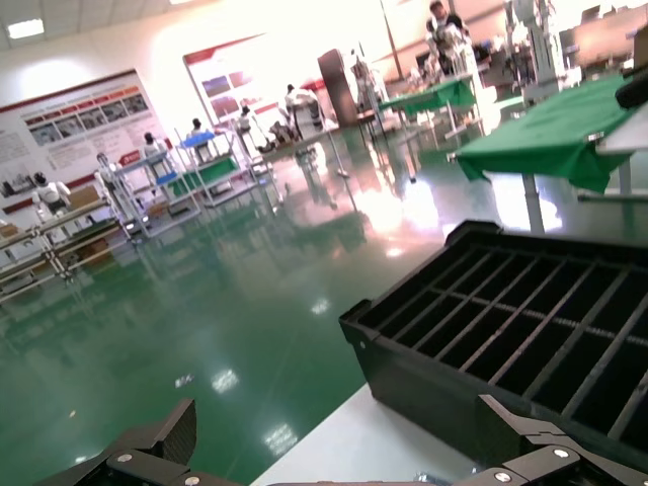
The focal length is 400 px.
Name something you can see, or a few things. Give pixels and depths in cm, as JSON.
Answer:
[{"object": "container", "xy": [506, 324], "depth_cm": 50.7}]

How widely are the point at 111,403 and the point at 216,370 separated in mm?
756

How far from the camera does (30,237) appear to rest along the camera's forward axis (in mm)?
5336

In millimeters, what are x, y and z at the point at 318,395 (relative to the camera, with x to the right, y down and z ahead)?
(-15, 797, 2049)

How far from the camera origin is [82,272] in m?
5.833

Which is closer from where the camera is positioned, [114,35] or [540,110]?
[540,110]

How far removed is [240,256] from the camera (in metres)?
4.332

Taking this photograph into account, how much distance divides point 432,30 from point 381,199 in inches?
112.44

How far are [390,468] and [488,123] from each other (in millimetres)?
5784

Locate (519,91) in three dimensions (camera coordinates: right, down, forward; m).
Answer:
(3.126, -2.353, 6.203)

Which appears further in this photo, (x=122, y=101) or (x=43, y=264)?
(x=122, y=101)

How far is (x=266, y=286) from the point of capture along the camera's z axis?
3.428 m

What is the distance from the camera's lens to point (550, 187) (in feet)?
9.522

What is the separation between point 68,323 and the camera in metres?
4.240

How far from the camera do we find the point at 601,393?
1.311ft

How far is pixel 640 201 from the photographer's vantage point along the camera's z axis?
7.538 feet

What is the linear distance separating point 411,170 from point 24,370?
452.5cm

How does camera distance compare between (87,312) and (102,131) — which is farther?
(102,131)
